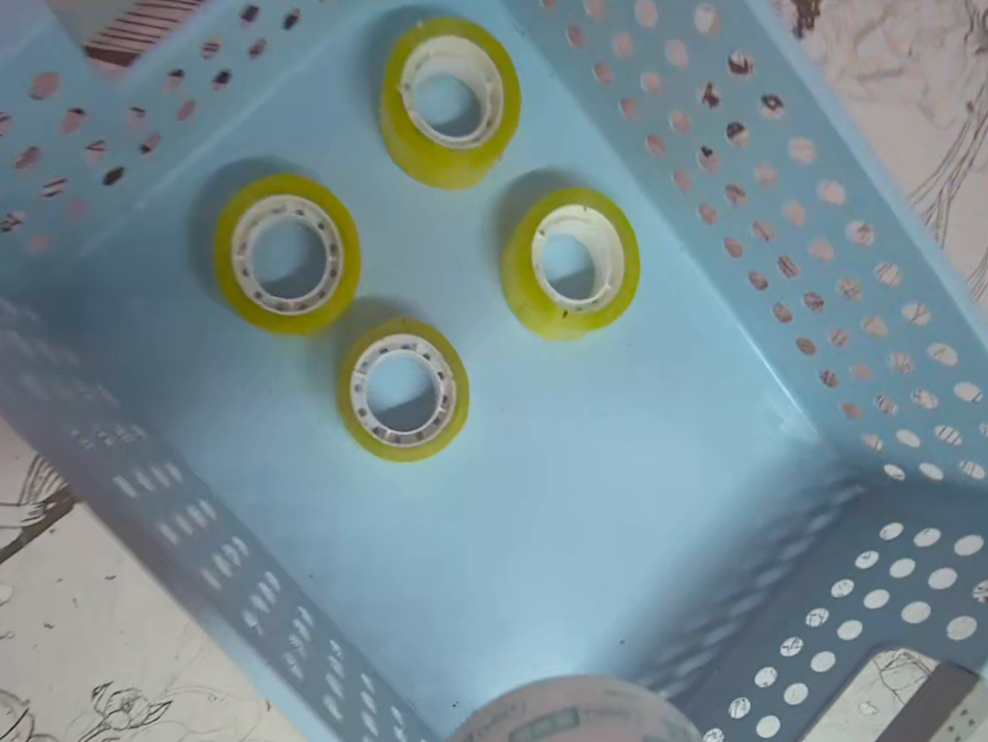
Would the small yellow tape roll at (448,47) have a bigger row number than the big yellow tape roll at (287,199) in an image array where row 0 is the top?
[A] no [B] yes
-> [A] no
In a Cartesian frame with y pointing up over the image, would subtracting the y of the small yellow tape roll at (448,47) from the y of the big yellow tape roll at (287,199) give a positive or negative number?
[A] negative [B] positive
-> [A] negative
